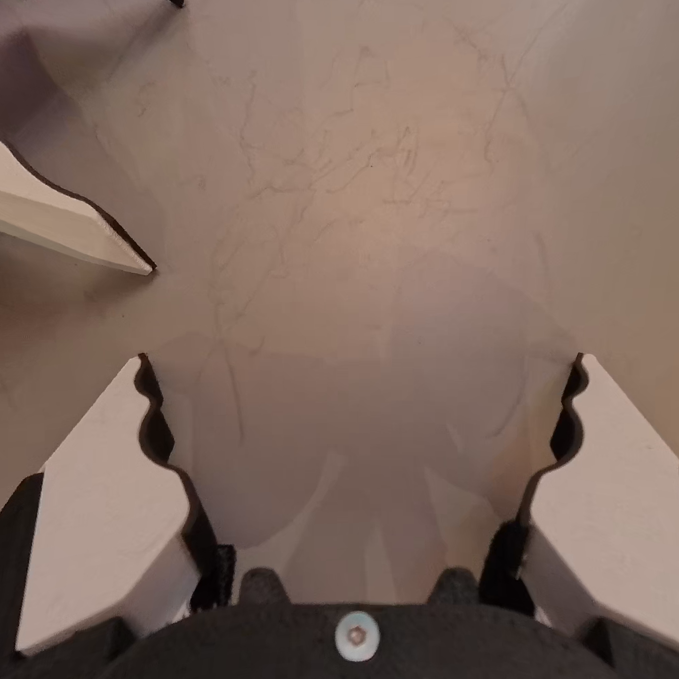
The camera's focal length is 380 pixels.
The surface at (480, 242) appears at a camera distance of 15.0 centimeters.
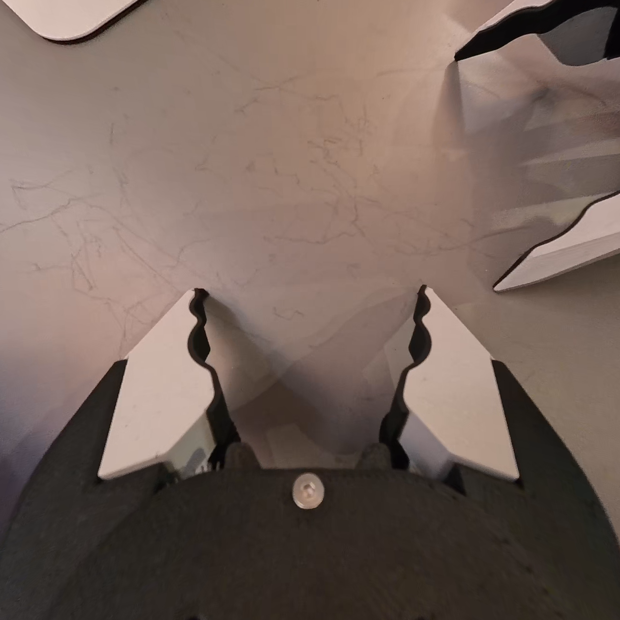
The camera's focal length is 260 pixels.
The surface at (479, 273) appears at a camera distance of 14.9 centimeters.
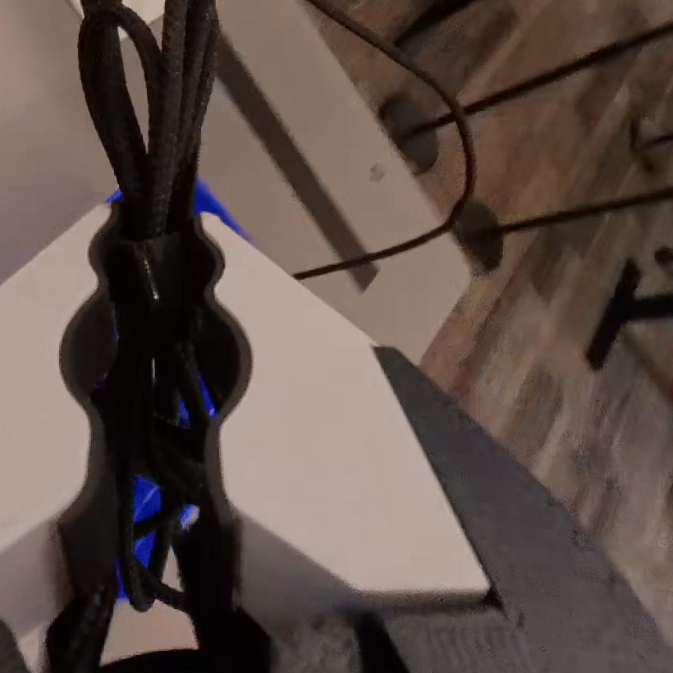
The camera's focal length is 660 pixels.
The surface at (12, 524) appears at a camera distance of 6.4 centimeters.
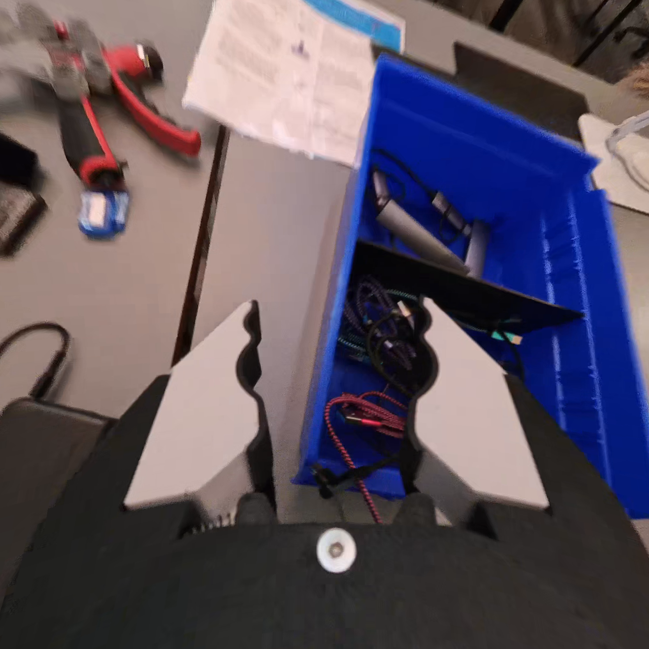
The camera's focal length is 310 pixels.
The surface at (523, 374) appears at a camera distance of 26.6 centimeters.
